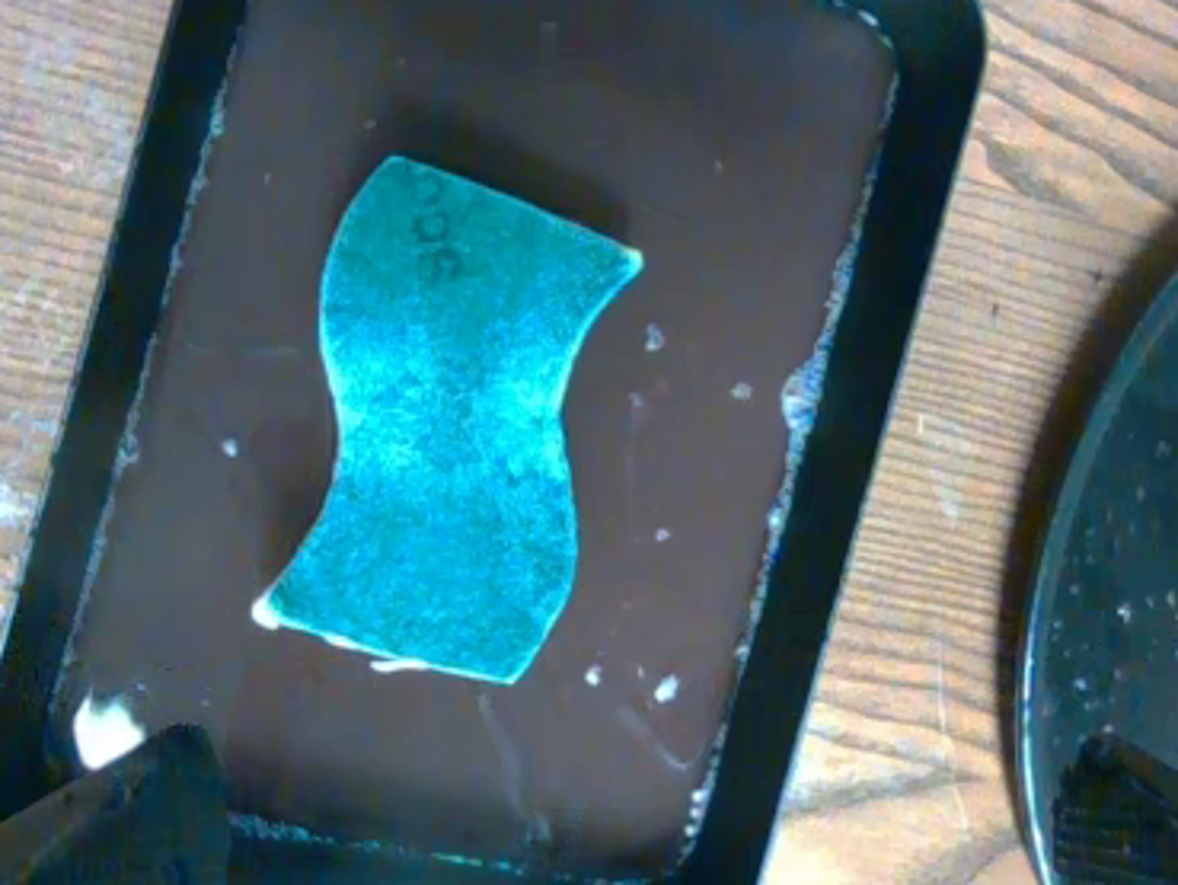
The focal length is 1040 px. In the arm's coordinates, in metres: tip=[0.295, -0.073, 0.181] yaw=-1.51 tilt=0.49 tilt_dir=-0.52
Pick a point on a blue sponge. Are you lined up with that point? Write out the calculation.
Blue sponge: pixel (451, 420)
Where the gripper would land: (450, 525)
Error right in the picture ≈ 0.001 m
Error up in the picture ≈ 0.026 m
Picture right, in the arm's axes = (cos(yaw), sin(yaw)) = (cos(-1.51), sin(-1.51)) = (0.061, -0.998)
Picture up, in the arm's axes = (-sin(yaw), cos(yaw)) = (0.998, 0.061)
Move = error right × picture right + error up × picture up = 0.001 × (0.061, -0.998) + 0.026 × (0.998, 0.061) = (0.026, 0.001) m
New position = tip + move = (0.295, -0.073) + (0.026, 0.001) = (0.321, -0.072) m
Distance to move = √(0.026² + 0.001²) = 0.026 m
Lined up (within 0.02 m)? 0.026 ≥ 0.02, so no
